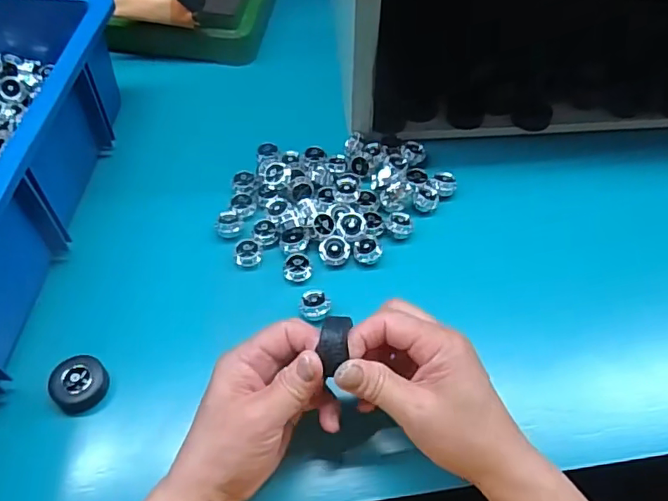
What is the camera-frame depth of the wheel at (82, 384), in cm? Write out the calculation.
Edges: (47, 384), (109, 384)
Actual size parallel to the image plane ~ 4.4 cm
Apparent size = 109 - 47 = 62 px
Focal length ~ 530 px
Depth = focal length * actual size / apparent size = 530 * 4.4 / 62 = 37.6 cm
